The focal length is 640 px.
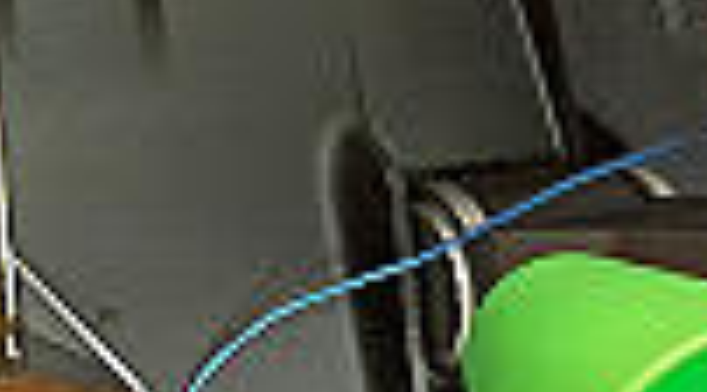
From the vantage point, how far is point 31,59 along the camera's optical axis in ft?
1.252

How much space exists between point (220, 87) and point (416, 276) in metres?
0.175

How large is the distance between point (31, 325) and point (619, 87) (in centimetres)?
47.7

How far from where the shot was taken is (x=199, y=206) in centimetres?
40.1

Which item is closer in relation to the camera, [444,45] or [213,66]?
[213,66]

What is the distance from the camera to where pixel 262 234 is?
409 millimetres

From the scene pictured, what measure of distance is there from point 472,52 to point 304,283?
251mm

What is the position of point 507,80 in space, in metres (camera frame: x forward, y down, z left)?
(0.538, -0.099, -0.132)

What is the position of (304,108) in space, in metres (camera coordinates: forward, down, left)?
(0.430, -0.059, 0.032)

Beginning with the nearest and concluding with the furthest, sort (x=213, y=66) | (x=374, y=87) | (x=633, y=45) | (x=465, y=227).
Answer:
1. (x=465, y=227)
2. (x=213, y=66)
3. (x=374, y=87)
4. (x=633, y=45)

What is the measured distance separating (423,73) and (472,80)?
0.046 m

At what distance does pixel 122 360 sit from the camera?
373 millimetres

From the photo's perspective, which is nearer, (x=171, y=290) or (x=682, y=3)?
(x=171, y=290)

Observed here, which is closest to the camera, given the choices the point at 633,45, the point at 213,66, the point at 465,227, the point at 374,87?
the point at 465,227

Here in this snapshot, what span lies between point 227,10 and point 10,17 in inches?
4.93

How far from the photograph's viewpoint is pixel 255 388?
0.393 metres

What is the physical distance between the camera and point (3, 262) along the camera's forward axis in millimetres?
372

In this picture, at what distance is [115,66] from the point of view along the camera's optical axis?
399 millimetres

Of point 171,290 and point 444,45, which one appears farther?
point 444,45

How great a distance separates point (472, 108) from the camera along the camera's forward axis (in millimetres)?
518

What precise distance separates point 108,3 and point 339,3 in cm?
15.0

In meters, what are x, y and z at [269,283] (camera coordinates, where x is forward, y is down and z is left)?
(0.405, 0.055, 0.052)

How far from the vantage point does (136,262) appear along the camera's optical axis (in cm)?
38.7
